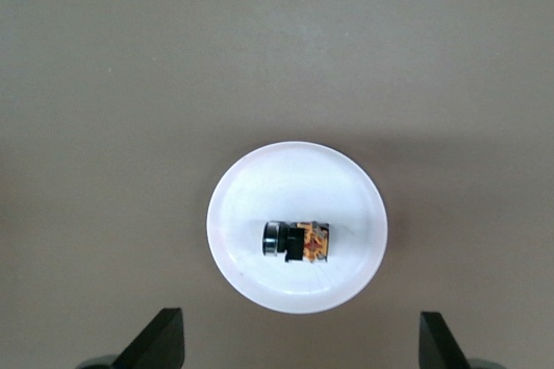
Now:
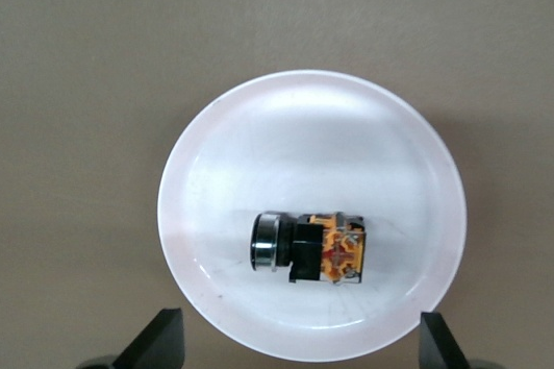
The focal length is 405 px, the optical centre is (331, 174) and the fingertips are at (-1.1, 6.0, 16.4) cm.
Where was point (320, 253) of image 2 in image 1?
[303, 245]
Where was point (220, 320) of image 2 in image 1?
[242, 288]
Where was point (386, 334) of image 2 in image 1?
[343, 295]
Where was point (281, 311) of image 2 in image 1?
[279, 282]
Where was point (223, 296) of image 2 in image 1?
[243, 273]
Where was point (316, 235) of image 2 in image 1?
[300, 234]
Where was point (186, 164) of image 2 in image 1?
[224, 193]
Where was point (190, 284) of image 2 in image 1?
[224, 266]
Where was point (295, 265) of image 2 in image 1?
[288, 252]
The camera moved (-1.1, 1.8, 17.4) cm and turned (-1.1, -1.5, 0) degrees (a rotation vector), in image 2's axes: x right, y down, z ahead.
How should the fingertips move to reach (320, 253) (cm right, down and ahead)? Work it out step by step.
Same point in image 1: (303, 245)
Lens distortion: small
Corrected for the turn = (303, 245) rotated by (1.1, 1.5, 0) degrees = (314, 237)
Disparity in y = 237 − 253 = -16 px
Pixels from centre = 237 − 174 = 63 px
Depth = (focal length × move down − pixels from centre × move ahead) / disparity = (405 × 1.8 − 63 × 17.4) / (-16) = (729 − 1096.2) / (-16) = -367.2 / (-16) = 22.9 cm
Right of the camera = (x − centre x) × depth / focal length = (320 − 331) × 22.9 / 405 = -0.6 cm
Down from the camera = (y − centre y) × depth / focal length = (253 − 174) × 22.9 / 405 = 4.5 cm
Offset = (right, down, depth) − fingertips = (-0.6, 4.5, 22.9) − (-1.1, 6.0, 16.4) = (0.5, -1.5, 6.5) cm
Would the fingertips close on that exact spot? no
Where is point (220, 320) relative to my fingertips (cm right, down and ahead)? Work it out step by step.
Same point in image 1: (242, 288)
Lens distortion: small
Corrected for the turn = (242, 288) rotated by (1.1, 1.5, 0) degrees = (253, 279)
Disparity in y = 279 − 320 = -41 px
Pixels from centre = 279 − 174 = 105 px
Depth = (focal length × move down − pixels from centre × move ahead) / disparity = (405 × 1.8 − 105 × 17.4) / (-41) = (729 − 1827) / (-41) = -1098 / (-41) = 26.8 cm
Right of the camera = (x − centre x) × depth / focal length = (220 − 331) × 26.8 / 405 = -7.3 cm
Down from the camera = (y − centre y) × depth / focal length = (320 − 174) × 26.8 / 405 = 9.7 cm
Offset = (right, down, depth) − fingertips = (-7.3, 9.7, 26.8) − (-1.1, 6.0, 16.4) = (-6.2, 3.7, 10.4) cm
Would the fingertips close on that exact spot? no
